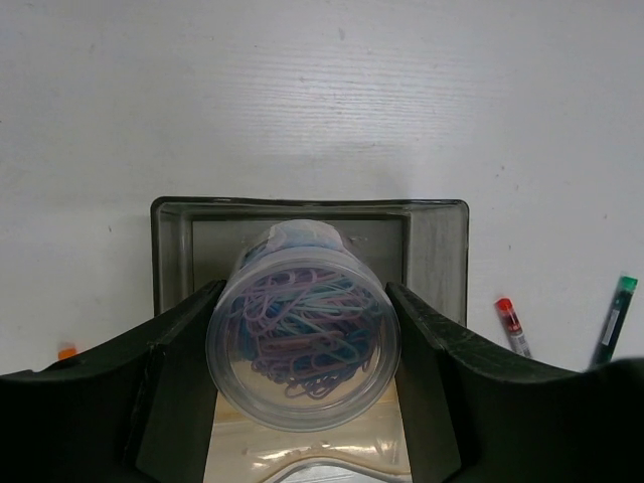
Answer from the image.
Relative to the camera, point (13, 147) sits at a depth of 21.6 centimetres.
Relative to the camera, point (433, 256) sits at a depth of 24.3 centimetres.
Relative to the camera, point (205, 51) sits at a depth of 22.9 centimetres.
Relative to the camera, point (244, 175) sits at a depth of 24.4 centimetres.
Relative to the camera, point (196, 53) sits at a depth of 22.8 centimetres.
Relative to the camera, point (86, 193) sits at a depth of 22.7 centimetres.
